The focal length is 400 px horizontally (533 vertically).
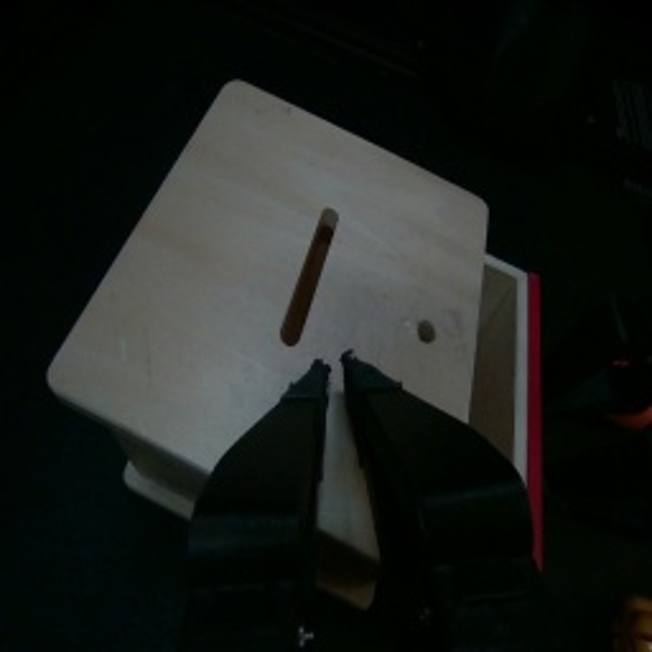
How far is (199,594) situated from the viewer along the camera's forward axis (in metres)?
0.069

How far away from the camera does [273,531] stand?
7.0 centimetres

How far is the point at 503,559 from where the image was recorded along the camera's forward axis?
71mm
